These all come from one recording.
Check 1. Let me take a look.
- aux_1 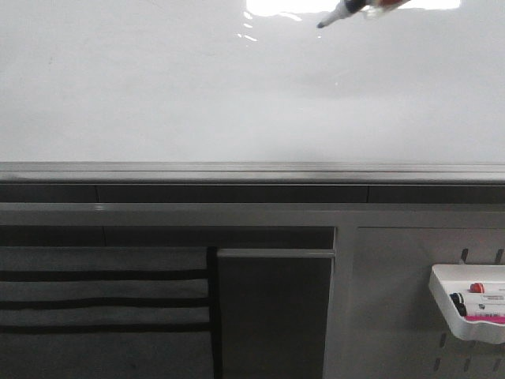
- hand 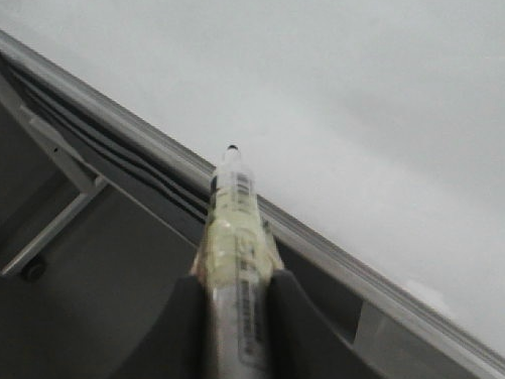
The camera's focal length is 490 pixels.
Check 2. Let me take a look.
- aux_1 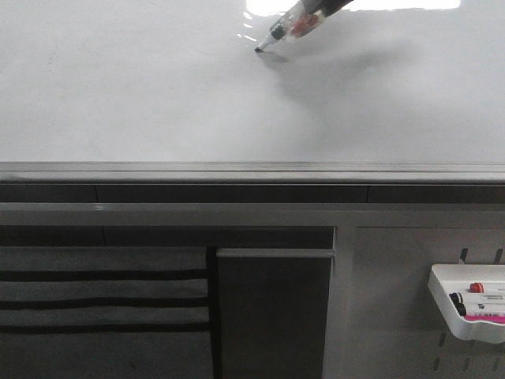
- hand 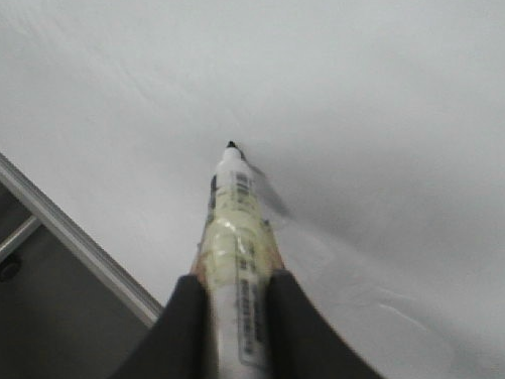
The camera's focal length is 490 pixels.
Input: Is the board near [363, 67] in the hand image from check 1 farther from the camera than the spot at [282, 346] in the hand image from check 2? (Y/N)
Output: Y
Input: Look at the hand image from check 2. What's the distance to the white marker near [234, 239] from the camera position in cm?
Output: 12.2 centimetres
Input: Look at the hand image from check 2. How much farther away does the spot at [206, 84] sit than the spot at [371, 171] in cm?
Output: 3.0 centimetres
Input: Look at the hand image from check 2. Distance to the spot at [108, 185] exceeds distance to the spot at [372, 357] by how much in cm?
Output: 6.8 centimetres
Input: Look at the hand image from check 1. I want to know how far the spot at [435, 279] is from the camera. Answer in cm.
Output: 26.0 centimetres
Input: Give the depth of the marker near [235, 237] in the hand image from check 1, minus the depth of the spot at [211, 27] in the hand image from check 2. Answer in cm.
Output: -4.8 centimetres
